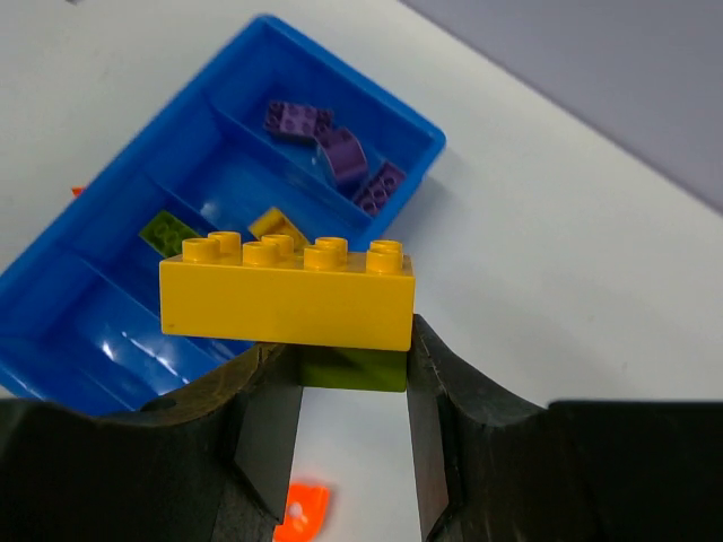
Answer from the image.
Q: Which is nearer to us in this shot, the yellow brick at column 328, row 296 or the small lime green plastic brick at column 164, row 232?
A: yellow brick
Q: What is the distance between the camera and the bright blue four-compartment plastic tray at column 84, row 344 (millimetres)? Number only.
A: 383
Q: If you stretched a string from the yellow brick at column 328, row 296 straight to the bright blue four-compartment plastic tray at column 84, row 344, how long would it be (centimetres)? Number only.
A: 36.7
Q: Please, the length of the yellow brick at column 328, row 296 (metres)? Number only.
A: 0.063
